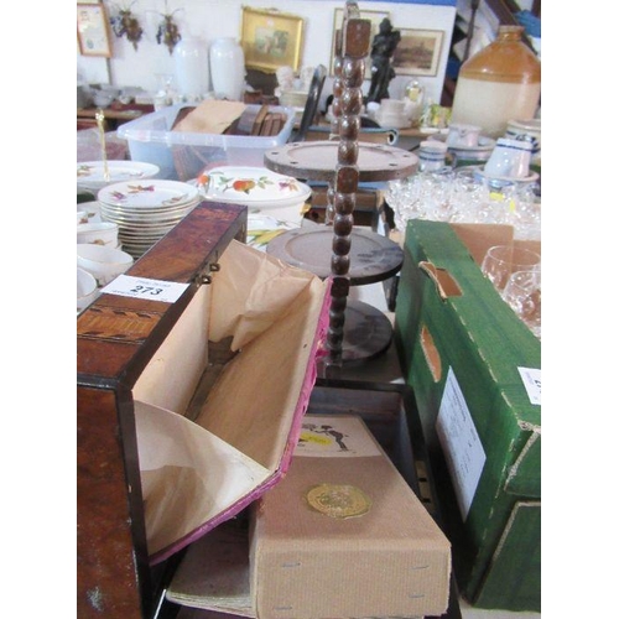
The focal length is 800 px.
- Checking: how far is the green cardboard box at (477,410) from the point at (383,490)?
- 0.102 meters.
- The point at (363,463) from the point at (243,295), distance?
- 0.193 meters.
- From the camera, how far is the green cardboard box at (477,410)?
- 0.657 meters.
- Depth of the point at (383,490) from the viewer?
- 0.655 meters.
- whether the point at (243,295) is farther from the viewer than the point at (336,511)
Answer yes or no.
- Yes.
- Estimate the camera's range to the point at (363,463).
- 0.681 meters.
